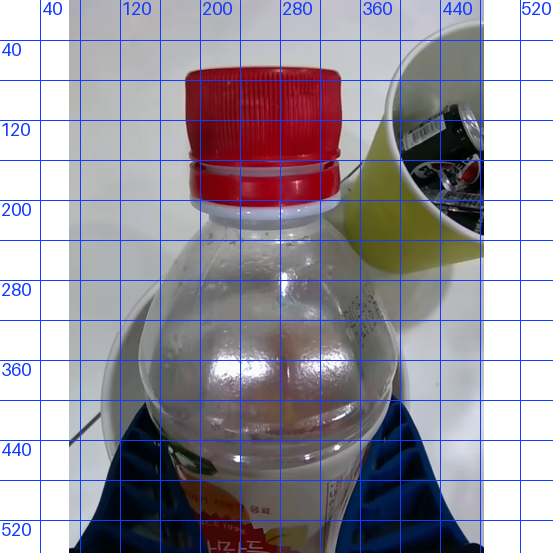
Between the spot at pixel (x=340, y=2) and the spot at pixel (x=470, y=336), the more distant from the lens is the spot at pixel (x=340, y=2).
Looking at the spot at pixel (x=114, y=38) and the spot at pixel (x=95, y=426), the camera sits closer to the spot at pixel (x=95, y=426).
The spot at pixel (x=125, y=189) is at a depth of 476 mm.
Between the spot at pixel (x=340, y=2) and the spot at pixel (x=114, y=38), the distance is 368 mm.
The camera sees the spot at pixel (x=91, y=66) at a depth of 502 mm.
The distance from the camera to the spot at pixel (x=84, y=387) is 432 mm.
